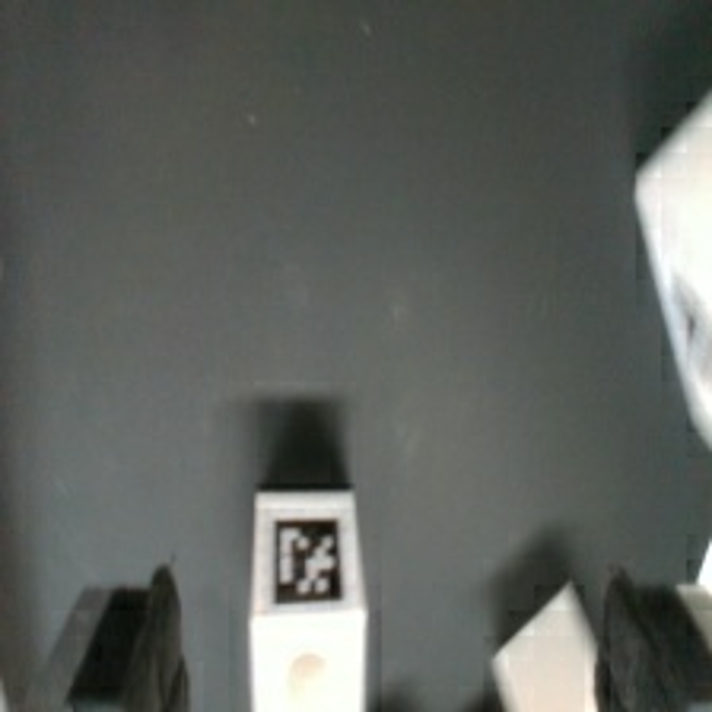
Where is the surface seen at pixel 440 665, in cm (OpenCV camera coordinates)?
(3.0, 6.8, 19.2)

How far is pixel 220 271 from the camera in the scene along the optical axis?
13.9cm

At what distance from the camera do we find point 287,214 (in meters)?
0.136

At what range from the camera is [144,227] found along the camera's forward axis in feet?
0.436

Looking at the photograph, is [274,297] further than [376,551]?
No

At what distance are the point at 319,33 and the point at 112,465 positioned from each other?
94mm

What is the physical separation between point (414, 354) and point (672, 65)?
83mm

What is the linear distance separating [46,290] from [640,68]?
0.536ft

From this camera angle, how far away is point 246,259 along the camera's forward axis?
13.8 centimetres

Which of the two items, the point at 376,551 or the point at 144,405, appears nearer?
the point at 144,405

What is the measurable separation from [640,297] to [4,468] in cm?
19.3

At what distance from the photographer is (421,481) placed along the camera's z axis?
166 mm

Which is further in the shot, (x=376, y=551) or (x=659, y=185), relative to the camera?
(x=376, y=551)

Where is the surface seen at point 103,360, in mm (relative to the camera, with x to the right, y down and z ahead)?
(-72, 2, 142)

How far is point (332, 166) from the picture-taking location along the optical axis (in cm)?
13.4

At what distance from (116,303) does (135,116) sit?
0.030 m

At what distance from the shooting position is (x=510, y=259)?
14.8cm

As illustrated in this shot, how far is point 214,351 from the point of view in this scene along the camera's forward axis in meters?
0.145

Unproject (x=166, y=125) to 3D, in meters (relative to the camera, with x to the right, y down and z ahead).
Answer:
(-0.049, -0.032, 0.127)

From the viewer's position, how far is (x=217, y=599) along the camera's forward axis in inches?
6.67

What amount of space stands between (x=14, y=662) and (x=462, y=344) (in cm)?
15.8
